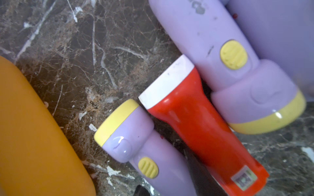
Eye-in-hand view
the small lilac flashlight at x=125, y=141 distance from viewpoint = 7.1 cm.
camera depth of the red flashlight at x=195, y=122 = 7.6 cm.
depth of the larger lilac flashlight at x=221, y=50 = 6.6 cm.
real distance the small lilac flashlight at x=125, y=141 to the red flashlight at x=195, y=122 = 4.8 cm.
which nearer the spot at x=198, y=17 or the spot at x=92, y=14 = The spot at x=198, y=17.
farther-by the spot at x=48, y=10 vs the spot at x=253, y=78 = 4.9 cm.
